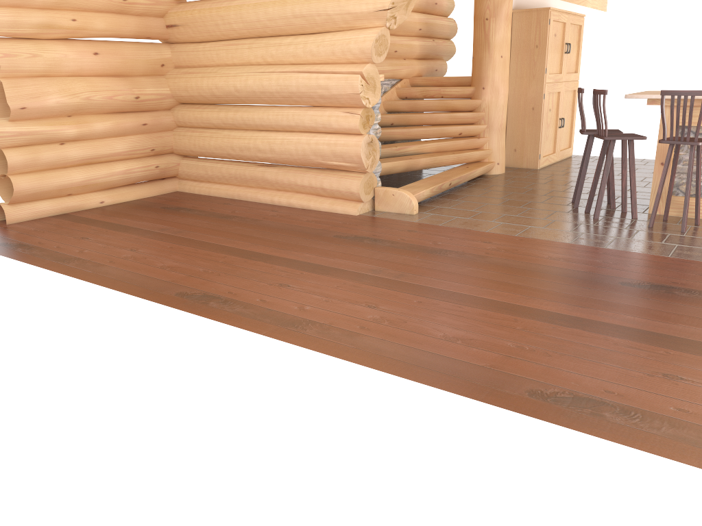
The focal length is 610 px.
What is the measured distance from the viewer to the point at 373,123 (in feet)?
22.1

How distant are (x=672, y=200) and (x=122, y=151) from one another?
6.50m

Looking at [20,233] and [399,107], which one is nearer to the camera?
[20,233]

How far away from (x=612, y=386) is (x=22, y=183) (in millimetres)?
6370

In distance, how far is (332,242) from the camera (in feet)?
18.9

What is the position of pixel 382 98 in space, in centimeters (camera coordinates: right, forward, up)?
(47, 912, 246)

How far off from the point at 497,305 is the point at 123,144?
560cm

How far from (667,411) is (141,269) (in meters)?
3.97

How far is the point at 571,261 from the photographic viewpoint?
16.5ft

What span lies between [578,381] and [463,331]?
0.80 meters

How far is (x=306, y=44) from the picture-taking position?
6.80 meters

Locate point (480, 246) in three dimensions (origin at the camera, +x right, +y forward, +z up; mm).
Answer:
(1182, 5533, 153)

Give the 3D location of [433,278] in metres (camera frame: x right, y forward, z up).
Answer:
(0.64, 4.70, -0.12)

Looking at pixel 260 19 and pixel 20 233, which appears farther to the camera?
pixel 260 19

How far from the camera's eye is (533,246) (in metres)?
5.48

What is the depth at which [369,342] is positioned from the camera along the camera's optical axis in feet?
11.8

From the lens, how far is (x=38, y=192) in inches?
272

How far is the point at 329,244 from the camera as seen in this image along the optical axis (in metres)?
5.70

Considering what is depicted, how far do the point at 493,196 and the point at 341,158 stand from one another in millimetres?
2173

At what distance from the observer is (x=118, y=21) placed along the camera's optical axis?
743 centimetres

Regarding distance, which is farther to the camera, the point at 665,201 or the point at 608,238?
the point at 665,201

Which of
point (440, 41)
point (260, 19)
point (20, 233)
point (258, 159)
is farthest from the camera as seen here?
point (440, 41)

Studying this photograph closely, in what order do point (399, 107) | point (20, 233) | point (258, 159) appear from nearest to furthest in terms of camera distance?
point (20, 233) < point (258, 159) < point (399, 107)
